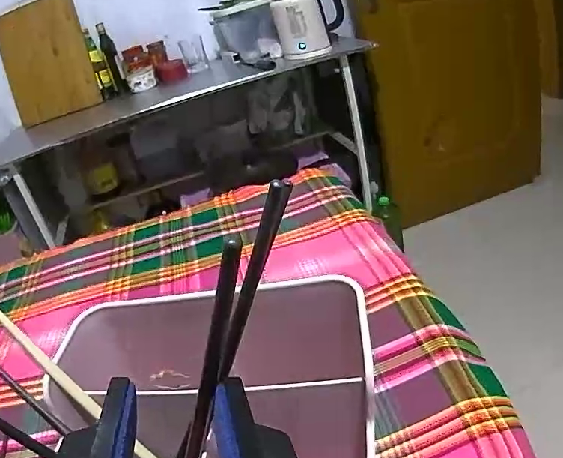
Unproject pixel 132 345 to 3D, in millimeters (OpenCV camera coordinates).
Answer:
(-82, 64, 240)

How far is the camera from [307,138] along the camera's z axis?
1.604 m

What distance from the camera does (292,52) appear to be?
4.090 ft

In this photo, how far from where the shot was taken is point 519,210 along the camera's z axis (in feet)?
5.612

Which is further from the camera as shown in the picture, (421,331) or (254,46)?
(254,46)

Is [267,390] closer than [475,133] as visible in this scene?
Yes

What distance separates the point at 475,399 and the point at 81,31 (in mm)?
1543

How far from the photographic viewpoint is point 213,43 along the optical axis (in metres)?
1.561

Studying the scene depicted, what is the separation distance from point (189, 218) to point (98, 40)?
45.11 inches

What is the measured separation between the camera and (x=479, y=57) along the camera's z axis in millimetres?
1510

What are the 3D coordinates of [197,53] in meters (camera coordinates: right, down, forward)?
(-0.258, -0.595, 1.465)

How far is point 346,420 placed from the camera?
19.2cm

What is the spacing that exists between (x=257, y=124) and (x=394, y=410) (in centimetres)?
139.3

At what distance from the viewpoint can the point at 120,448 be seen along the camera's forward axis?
84mm

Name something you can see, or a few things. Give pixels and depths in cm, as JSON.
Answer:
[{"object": "white utensil holder", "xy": [362, 344], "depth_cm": 17.7}, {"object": "wooden chopstick", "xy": [55, 374], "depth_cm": 19.2}]

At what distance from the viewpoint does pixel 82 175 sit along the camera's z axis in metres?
1.485

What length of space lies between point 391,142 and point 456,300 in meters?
0.557

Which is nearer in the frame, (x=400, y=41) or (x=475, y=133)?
(x=400, y=41)
